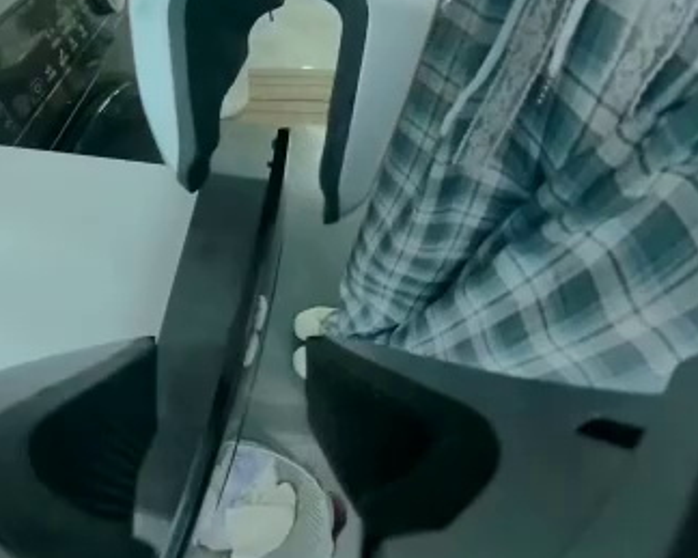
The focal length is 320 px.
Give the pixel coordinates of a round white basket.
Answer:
(250, 526)

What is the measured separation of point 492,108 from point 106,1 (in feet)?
1.517

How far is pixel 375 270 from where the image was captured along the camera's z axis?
56.6cm

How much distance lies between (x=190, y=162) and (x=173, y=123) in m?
0.017

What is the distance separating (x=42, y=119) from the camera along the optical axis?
0.192 m

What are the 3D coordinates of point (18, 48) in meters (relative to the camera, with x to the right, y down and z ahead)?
(-0.278, -0.188, 0.134)

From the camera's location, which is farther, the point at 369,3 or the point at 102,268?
the point at 102,268

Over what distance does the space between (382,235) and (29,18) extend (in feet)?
1.735

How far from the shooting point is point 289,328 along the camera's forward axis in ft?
3.245

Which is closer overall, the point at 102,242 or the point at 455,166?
the point at 102,242

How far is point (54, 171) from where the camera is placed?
0.376ft

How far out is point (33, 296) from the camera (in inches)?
4.18

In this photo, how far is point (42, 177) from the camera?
0.365 ft

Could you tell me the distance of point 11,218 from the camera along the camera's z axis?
10.4 centimetres

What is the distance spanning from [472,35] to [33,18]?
433 mm

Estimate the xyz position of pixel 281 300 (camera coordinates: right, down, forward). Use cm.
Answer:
(-20.4, 7.1, 101.7)

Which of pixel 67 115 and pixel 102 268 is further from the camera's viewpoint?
pixel 67 115

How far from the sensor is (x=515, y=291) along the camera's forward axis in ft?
1.086
